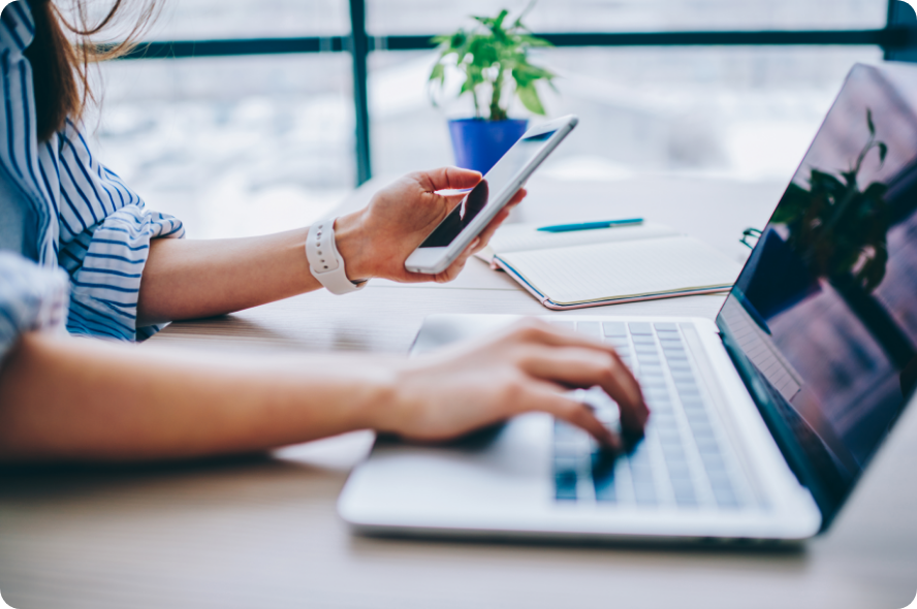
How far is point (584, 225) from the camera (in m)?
0.907
